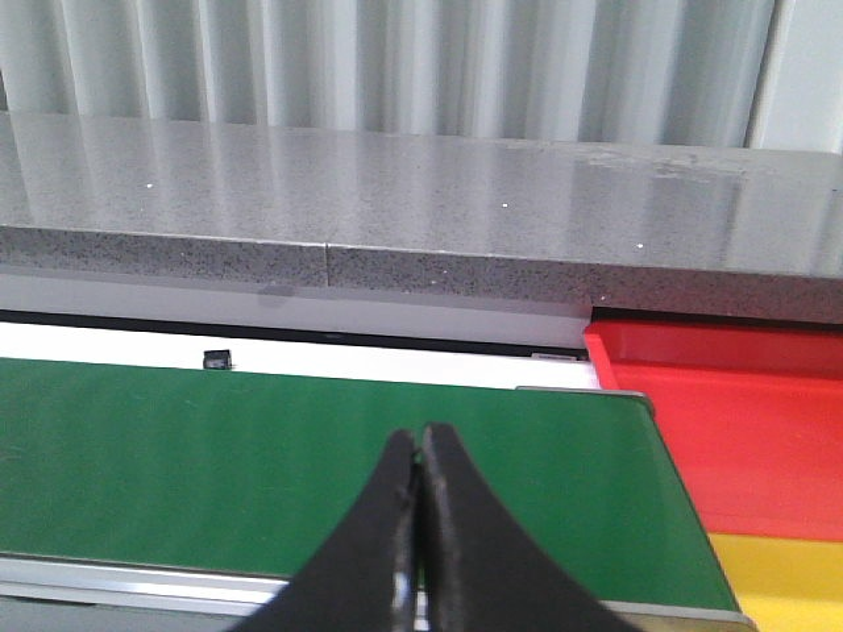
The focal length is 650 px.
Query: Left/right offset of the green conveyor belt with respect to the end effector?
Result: 0.097 m left
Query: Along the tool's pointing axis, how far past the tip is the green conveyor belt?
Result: Approximately 0.163 m
